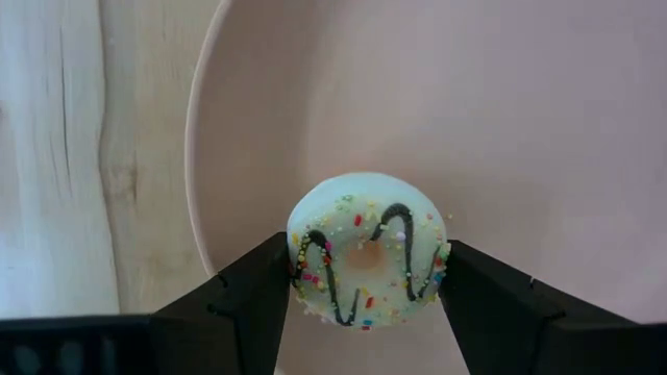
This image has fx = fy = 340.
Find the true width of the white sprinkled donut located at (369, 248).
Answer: Approx. 4.0 cm
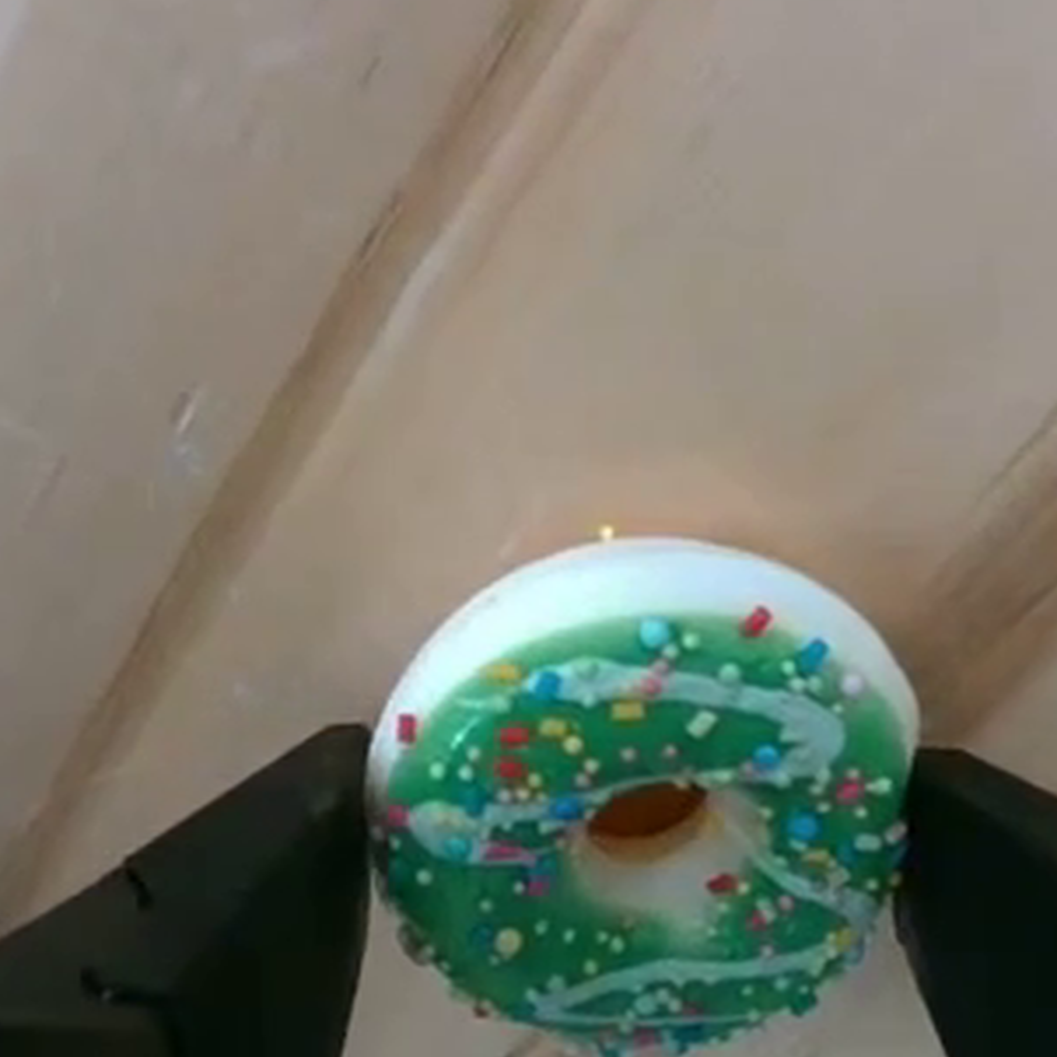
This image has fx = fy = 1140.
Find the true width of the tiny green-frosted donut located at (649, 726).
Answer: Approx. 4.6 cm
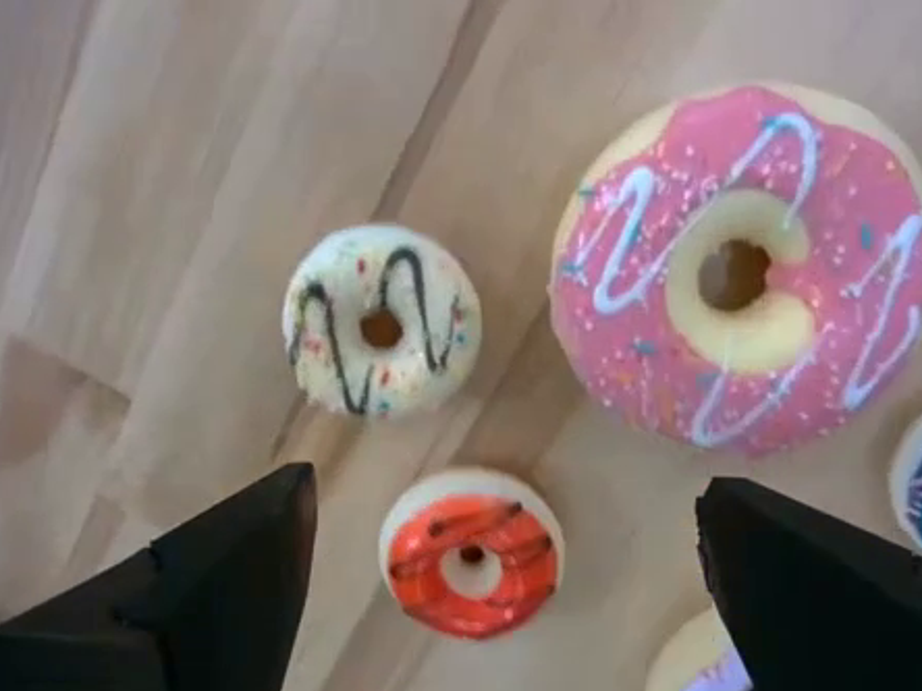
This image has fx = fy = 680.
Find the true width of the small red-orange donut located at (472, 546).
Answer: Approx. 4.6 cm
